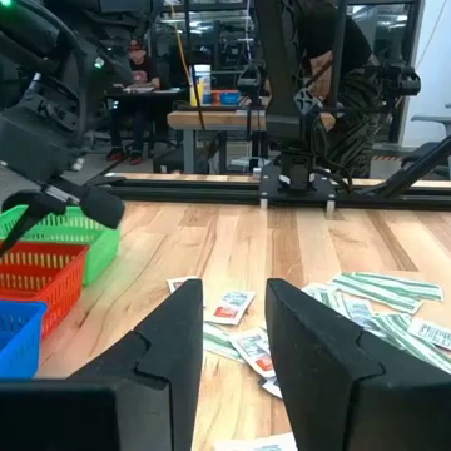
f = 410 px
left shift needed to align gripper with the long green-striped strip at pixel (370, 292)? Answer yes or no.
No.
Along the approach vector, what's the offset from the TCP to the long green-striped strip at pixel (370, 292) in centimeters?
That'd be 27.8 cm.
